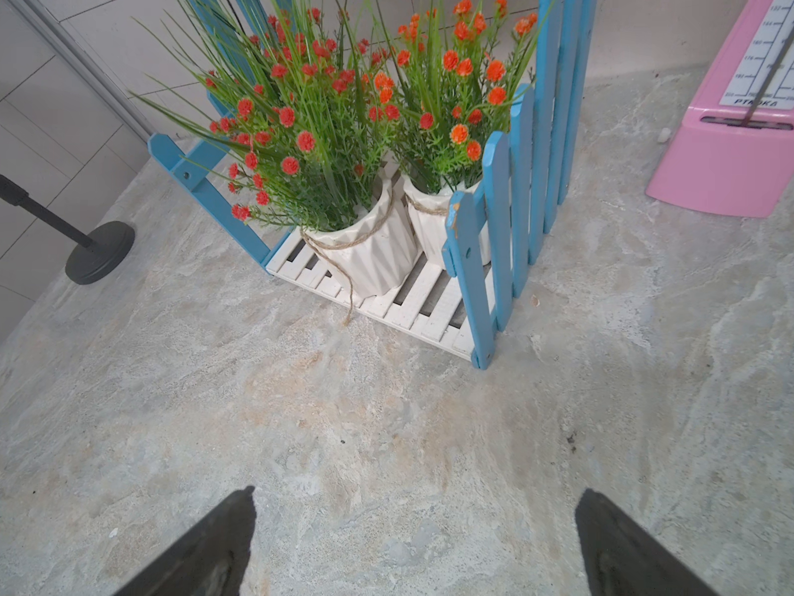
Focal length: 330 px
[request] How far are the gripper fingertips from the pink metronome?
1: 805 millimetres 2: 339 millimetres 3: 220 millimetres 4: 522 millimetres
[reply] 2
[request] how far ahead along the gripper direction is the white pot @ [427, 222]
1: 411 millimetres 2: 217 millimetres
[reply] 2
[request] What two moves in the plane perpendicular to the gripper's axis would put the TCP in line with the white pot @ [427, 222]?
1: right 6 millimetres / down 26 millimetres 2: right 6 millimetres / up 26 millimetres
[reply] 2
